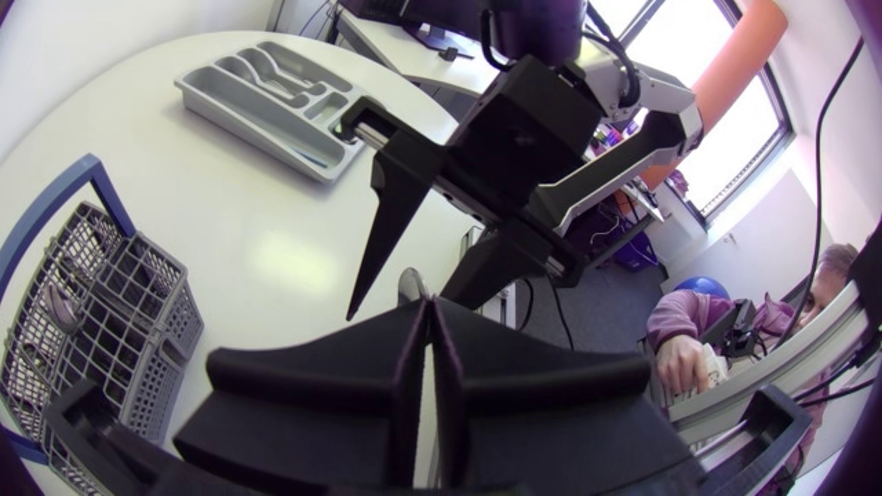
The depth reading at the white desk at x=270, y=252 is 35 centimeters.
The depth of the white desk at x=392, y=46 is 101 centimeters.
